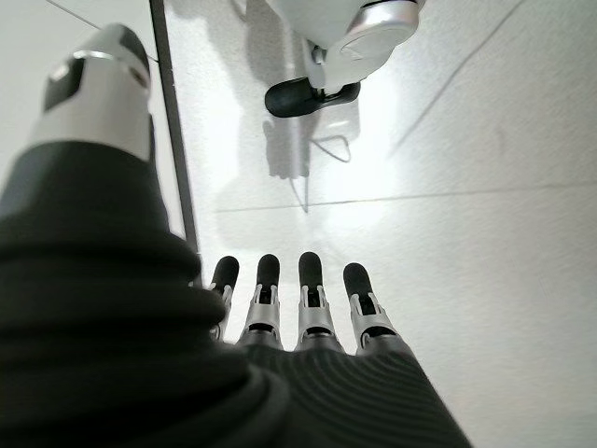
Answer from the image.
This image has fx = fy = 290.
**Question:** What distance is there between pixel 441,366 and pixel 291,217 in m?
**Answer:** 0.386m

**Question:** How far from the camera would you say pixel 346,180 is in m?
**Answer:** 0.554m

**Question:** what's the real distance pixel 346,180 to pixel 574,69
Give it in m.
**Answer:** 0.411m

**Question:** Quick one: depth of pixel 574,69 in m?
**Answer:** 0.500m

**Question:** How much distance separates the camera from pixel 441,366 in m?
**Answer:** 0.553m

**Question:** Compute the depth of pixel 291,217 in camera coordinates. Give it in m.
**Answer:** 0.576m

